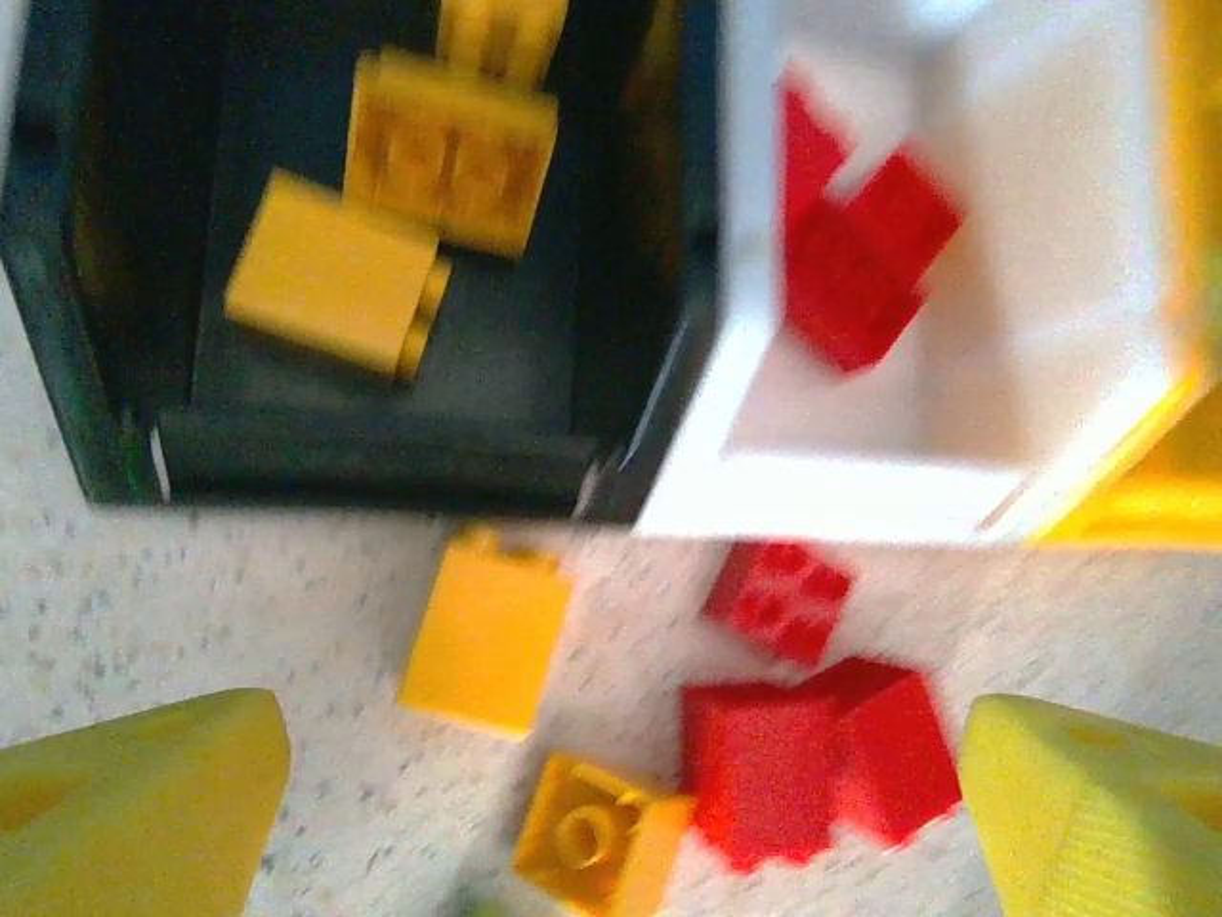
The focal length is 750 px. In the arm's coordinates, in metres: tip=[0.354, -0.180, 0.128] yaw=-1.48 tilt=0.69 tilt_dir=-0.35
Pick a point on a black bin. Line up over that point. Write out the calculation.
Black bin: pixel (159, 106)
Spot straight below the gripper: (502, 654)
Gap right in the image: about -0.076 m
Gap up in the image: about 0.111 m
Image right, in the arm's axes = (cos(yaw), sin(yaw)) = (cos(-1.48), sin(-1.48)) = (0.091, -0.996)
Image up, in the arm's axes = (-sin(yaw), cos(yaw)) = (0.996, 0.091)
Move = gap right * image right + gap up * image up = -0.076 * (0.091, -0.996) + 0.111 * (0.996, 0.091) = (0.104, 0.086) m
New position = tip + move = (0.354, -0.180) + (0.104, 0.086) = (0.458, -0.094) m
Distance to move = sqrt(0.104^2 + 0.086^2) = 0.135 m
Lined up before moving (within 0.02 m)? 0.135 >= 0.02, so no
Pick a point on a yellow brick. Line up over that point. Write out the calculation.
Yellow brick: pixel (600, 831)
Spot straight below the gripper: (502, 654)
Gap right in the image: about 0.028 m
Gap up in the image: about -0.046 m
Image right, in the arm's axes = (cos(yaw), sin(yaw)) = (cos(-1.48), sin(-1.48)) = (0.091, -0.996)
Image up, in the arm's axes = (-sin(yaw), cos(yaw)) = (0.996, 0.091)
Move = gap right * image right + gap up * image up = 0.028 * (0.091, -0.996) + (-0.046) * (0.996, 0.091) = (-0.043, -0.032) m
New position = tip + move = (0.354, -0.180) + (-0.043, -0.032) = (0.311, -0.212) m
Distance to move = sqrt((-0.043)^2 + (-0.032)^2) = 0.054 m
Lined up before moving (within 0.02 m)? 0.054 >= 0.02, so no
